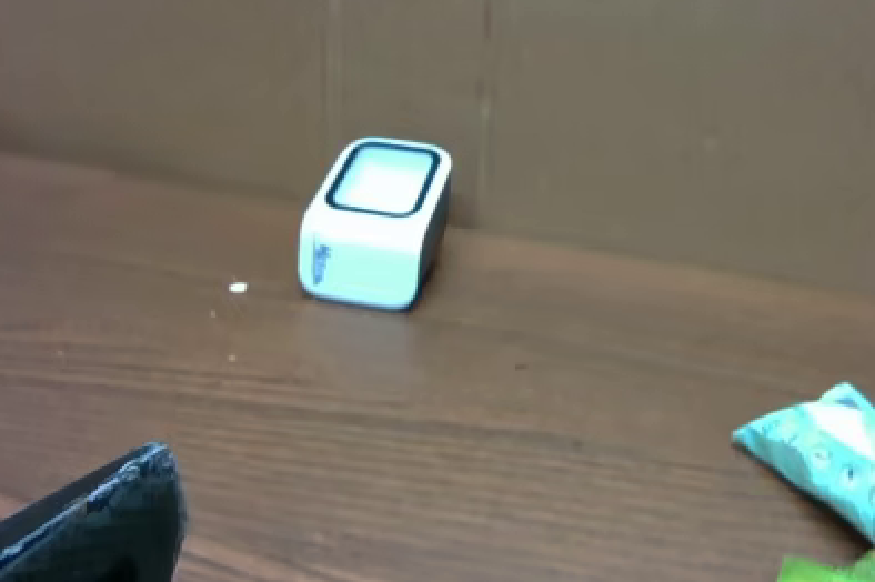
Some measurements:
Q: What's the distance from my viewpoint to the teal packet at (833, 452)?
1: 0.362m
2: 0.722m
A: 1
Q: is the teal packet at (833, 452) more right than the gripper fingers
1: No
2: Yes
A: 2
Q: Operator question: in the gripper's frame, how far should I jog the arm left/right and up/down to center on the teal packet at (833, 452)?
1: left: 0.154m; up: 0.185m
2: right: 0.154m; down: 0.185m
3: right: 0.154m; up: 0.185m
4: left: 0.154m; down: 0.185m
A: 2
